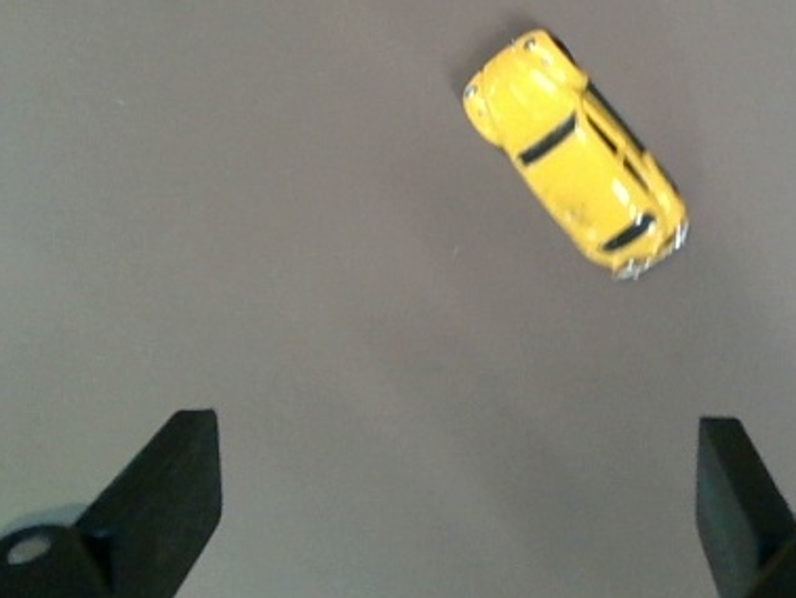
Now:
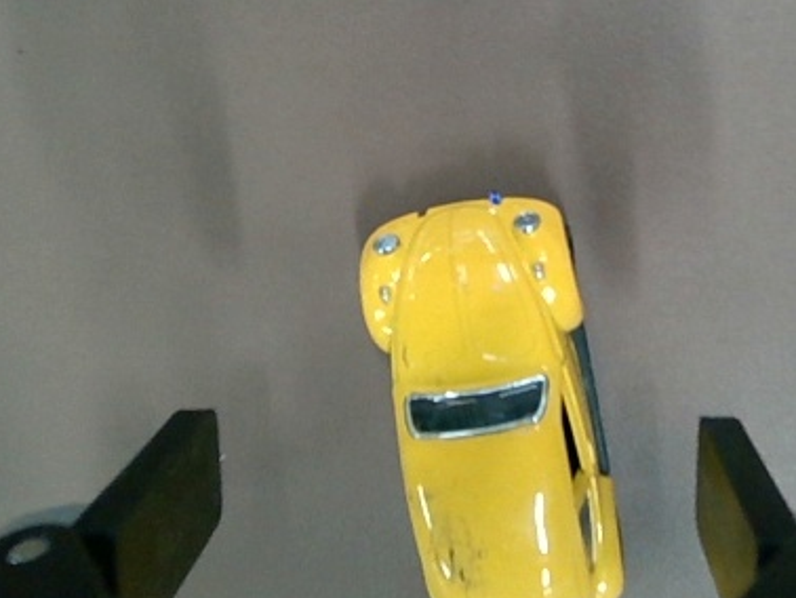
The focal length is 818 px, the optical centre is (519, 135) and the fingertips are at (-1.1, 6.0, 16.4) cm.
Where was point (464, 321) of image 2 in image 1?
[525, 107]
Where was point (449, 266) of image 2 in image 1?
[506, 86]
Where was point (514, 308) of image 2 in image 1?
[545, 89]
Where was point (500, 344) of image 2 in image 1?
[546, 107]
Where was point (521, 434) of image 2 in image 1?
[574, 140]
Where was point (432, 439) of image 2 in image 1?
[536, 164]
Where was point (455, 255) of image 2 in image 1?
[507, 80]
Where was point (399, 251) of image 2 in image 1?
[478, 91]
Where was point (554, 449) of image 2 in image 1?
[597, 142]
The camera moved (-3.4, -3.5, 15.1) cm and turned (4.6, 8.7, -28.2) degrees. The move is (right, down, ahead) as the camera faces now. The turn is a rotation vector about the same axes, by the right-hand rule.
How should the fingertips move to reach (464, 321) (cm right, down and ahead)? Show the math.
Same point in image 1: (525, 107)
Lens distortion: small
With the camera's turn undone = (525, 107) rotated by (-4.6, -8.7, 28.2) degrees = (402, 146)
Parallax in y = 146 - 321 = -175 px
Pixels from centre = 146 - 135 = 11 px
Depth = (focal length * move down - pixels from centre * move ahead) / parallax = (818 * (-3.5) - 11 * 15.1) / (-175) = (-2863 - 166.1) / (-175) = -3029.1 / (-175) = 17.3 cm
Right of the camera = (x - centre x) * depth / focal length = (464 - 519) * 17.3 / 818 = -1.2 cm
Down from the camera = (y - centre y) * depth / focal length = (321 - 135) * 17.3 / 818 = 3.9 cm
Offset = (right, down, depth) - fingertips = (-1.2, 3.9, 17.3) - (-1.1, 6.0, 16.4) = (-0.1, -2.1, 0.9) cm
Between the fingers? no
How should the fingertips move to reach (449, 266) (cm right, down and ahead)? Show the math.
Same point in image 1: (506, 86)
Lens distortion: small
With the camera's turn undone = (506, 86) rotated by (-4.6, -8.7, 28.2) degrees = (395, 118)
Parallax in y = 118 - 266 = -148 px
Pixels from centre = 118 - 135 = -17 px
Depth = (focal length * move down - pixels from centre * move ahead) / parallax = (818 * (-3.5) - (-17) * 15.1) / (-148) = (-2863 - (-256.7)) / (-148) = -2606.3 / (-148) = 17.6 cm
Right of the camera = (x - centre x) * depth / focal length = (449 - 519) * 17.6 / 818 = -1.5 cm
Down from the camera = (y - centre y) * depth / focal length = (266 - 135) * 17.6 / 818 = 2.8 cm
Offset = (right, down, depth) - fingertips = (-1.5, 2.8, 17.6) - (-1.1, 6.0, 16.4) = (-0.4, -3.2, 1.2) cm
Between the fingers? no
